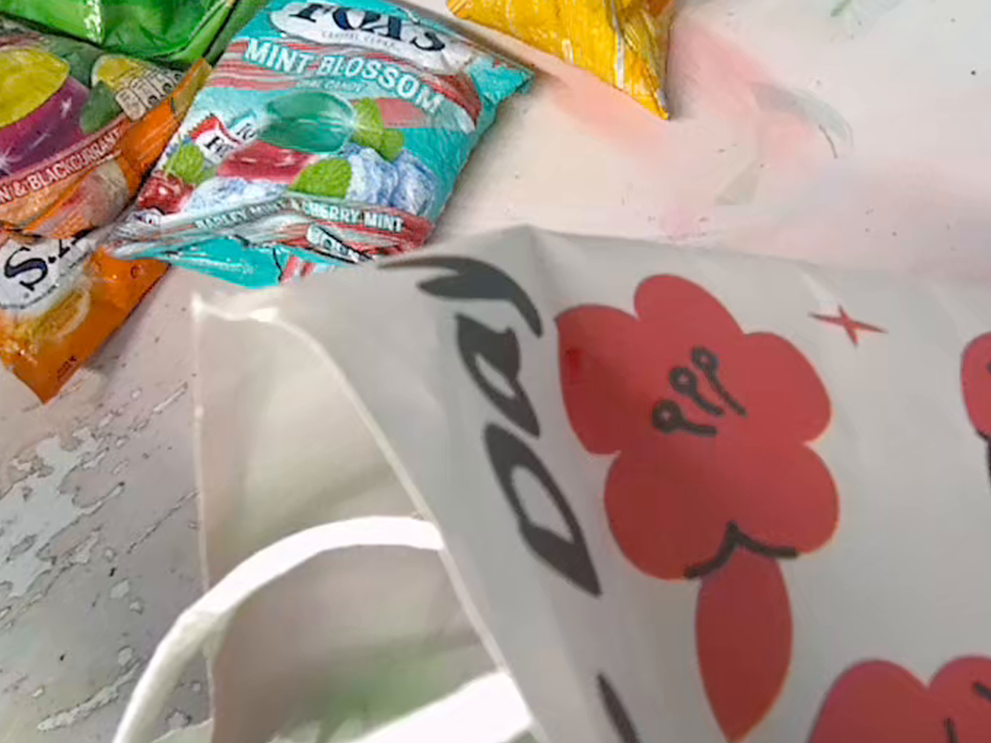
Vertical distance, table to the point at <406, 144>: 1.5 in
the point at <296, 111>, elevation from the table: 1.9 in
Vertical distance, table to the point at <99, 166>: 2.2 in
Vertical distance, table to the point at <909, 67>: 0.0 in
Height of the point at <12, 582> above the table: 0.0 in
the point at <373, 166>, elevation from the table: 1.7 in
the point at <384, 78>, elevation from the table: 1.8 in
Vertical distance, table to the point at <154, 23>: 1.3 in
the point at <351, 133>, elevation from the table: 1.8 in
